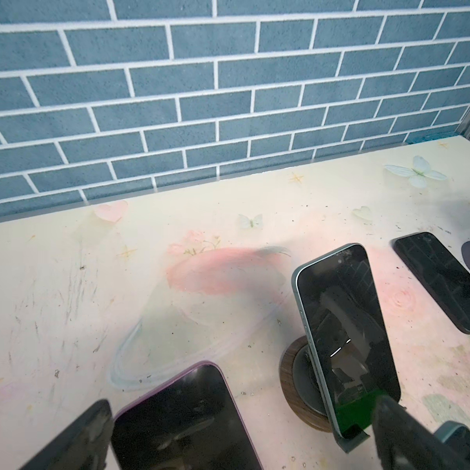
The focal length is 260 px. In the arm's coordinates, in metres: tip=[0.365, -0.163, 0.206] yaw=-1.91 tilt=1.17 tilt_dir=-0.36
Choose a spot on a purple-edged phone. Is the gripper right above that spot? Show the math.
Purple-edged phone: pixel (184, 418)
Going straight down, the gripper lands at: (230, 447)
Offset right in the image ≈ -0.028 m
Offset up in the image ≈ 0.012 m
Image right, in the arm's axes = (cos(yaw), sin(yaw)) = (cos(-1.91), sin(-1.91)) = (-0.333, -0.943)
Image up, in the arm's axes = (-sin(yaw), cos(yaw)) = (0.943, -0.333)
Move = offset right · image right + offset up · image up = -0.028 · (-0.333, -0.943) + 0.012 · (0.943, -0.333) = (0.021, 0.022) m
Goal = tip + move = (0.365, -0.163) + (0.021, 0.022) = (0.386, -0.141) m
Distance to move = √(0.021² + 0.022²) = 0.030 m
Lined up (within 0.02 m)? 0.030 ≥ 0.02, so no
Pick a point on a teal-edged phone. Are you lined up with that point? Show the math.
Teal-edged phone: pixel (346, 325)
Going straight down, the gripper lands at: (230, 447)
Offset right in the image ≈ 0.094 m
Offset up in the image ≈ 0.078 m
Image right, in the arm's axes = (cos(yaw), sin(yaw)) = (cos(-1.91), sin(-1.91)) = (-0.333, -0.943)
Image up, in the arm's axes = (-sin(yaw), cos(yaw)) = (0.943, -0.333)
Move = offset right · image right + offset up · image up = 0.094 · (-0.333, -0.943) + 0.078 · (0.943, -0.333) = (0.042, -0.115) m
Goal = tip + move = (0.365, -0.163) + (0.042, -0.115) = (0.407, -0.278) m
Distance to move = √(0.042² + (-0.115)²) = 0.122 m
Lined up (within 0.02 m)? 0.122 ≥ 0.02, so no
